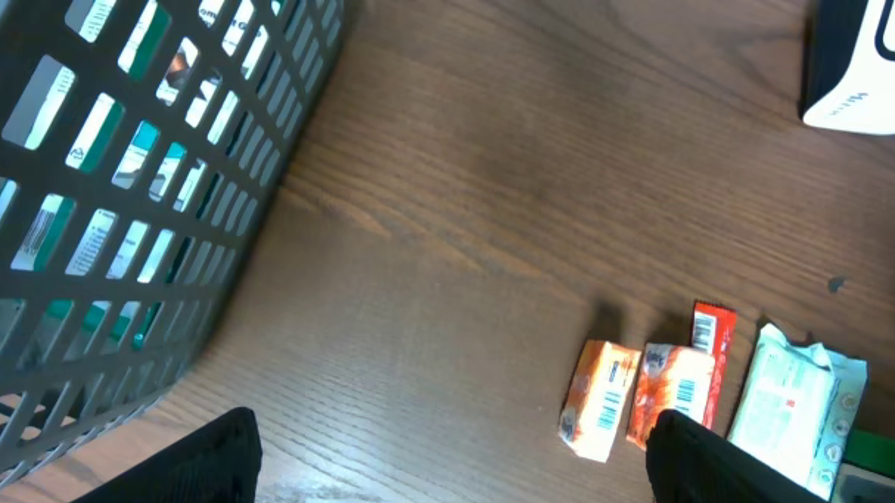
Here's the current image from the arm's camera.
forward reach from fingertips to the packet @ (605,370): 17.6 cm
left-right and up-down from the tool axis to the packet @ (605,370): 10.0 cm to the right; 12.4 cm down
